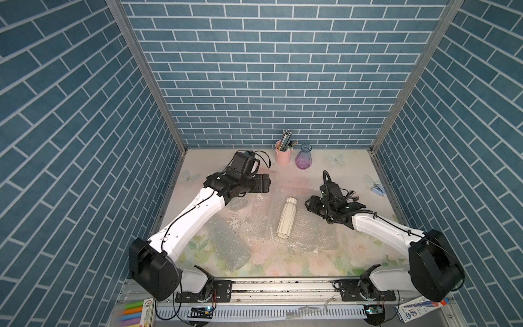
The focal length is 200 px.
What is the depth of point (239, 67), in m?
0.891
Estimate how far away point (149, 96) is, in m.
0.940
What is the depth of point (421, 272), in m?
0.433
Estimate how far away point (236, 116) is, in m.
1.091
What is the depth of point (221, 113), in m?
1.081
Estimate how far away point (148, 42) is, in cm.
81.6
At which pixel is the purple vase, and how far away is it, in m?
(303, 159), 1.072 m
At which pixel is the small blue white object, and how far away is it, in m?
(378, 189), 1.031 m
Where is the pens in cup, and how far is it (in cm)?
(286, 144), 110.1 cm
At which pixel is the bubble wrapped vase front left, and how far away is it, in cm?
(233, 253), 76.5 cm
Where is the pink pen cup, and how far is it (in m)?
(283, 157), 1.097 m
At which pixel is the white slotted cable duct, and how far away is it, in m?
(181, 313), 0.712 m
